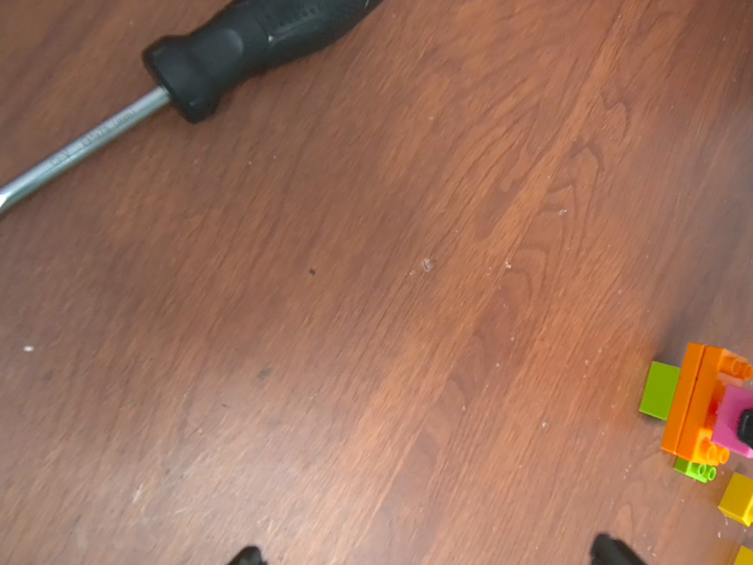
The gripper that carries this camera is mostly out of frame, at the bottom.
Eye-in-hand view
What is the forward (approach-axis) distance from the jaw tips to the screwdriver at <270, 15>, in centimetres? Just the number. 9.2
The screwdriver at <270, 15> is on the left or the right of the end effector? left
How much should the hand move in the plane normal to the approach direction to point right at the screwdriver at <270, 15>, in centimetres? left by 5.1 and up by 10.3
